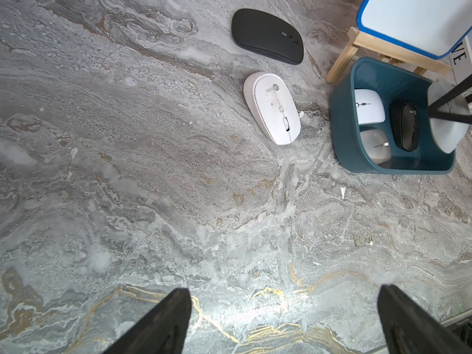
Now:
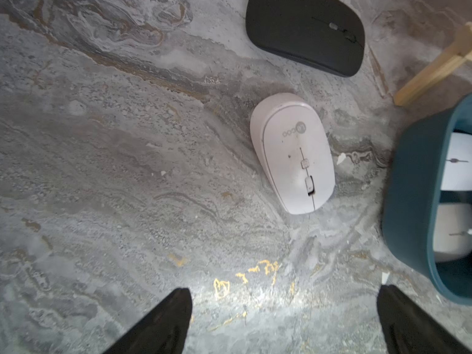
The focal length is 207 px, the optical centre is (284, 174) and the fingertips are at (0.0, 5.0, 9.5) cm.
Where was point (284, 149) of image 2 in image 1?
[268, 100]
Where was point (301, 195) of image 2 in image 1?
[282, 130]
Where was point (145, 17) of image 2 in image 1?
[169, 28]
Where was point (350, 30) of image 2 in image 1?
[294, 36]
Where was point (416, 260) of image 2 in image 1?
[360, 164]
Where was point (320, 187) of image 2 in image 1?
[292, 126]
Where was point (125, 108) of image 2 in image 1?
[162, 82]
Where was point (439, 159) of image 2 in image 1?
[351, 97]
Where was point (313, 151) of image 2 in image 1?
[285, 101]
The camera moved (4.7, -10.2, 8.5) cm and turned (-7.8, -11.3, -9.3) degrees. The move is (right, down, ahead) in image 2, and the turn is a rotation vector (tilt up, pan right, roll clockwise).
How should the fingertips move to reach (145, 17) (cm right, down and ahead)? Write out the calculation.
In image 1: (169, 28)
Lens distortion: small
Without the rotation = (169, 28) rotated by (7.8, 11.3, 9.3) degrees = (235, -19)
Disparity in x = 235 - 145 = 90 px
Pixels from centre = 235 - 284 = -49 px
Depth = (focal length × move right - pixels from centre × move ahead) / disparity = (207 × 4.7 - (-49) × 8.5) / 90 = (972.9 - (-416.5)) / 90 = 1389.4 / 90 = 15.4 cm
Right of the camera ≈ -10.4 cm
Down from the camera ≈ -11.0 cm
From the fingertips = (right, down, depth) - fingertips = (-10.4, -11.0, 15.4) - (0.0, 5.0, 9.5) = (-10.4, -16.0, 5.9) cm
Between the fingers? no
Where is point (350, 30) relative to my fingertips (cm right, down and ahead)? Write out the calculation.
In image 1: (294, 36)
Lens distortion: small, but non-square pixels can throw off triangulation
Depth by eye ≈ 18.2 cm
Right of the camera ≈ 5.8 cm
Down from the camera ≈ -11.9 cm
From the fingertips = (right, down, depth) - fingertips = (5.8, -11.9, 18.2) - (0.0, 5.0, 9.5) = (5.8, -16.9, 8.7) cm
Between the fingers? no
